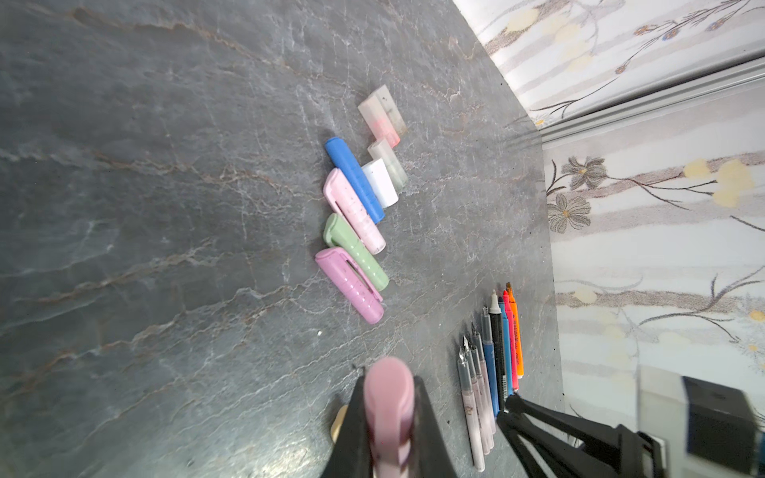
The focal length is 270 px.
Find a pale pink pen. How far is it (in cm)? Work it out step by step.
Position in the image: (389, 382)
Edge pixels: (366, 417), (412, 417)
Apparent size = 412 − 366 = 46 px
Physical size ≈ 1.2 cm
Distance from the camera = focal length × physical size ÷ apparent size = 270 × 1.2 ÷ 46 = 7.0 cm
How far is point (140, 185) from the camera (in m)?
0.099
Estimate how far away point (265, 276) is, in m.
0.130
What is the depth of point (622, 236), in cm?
63.2
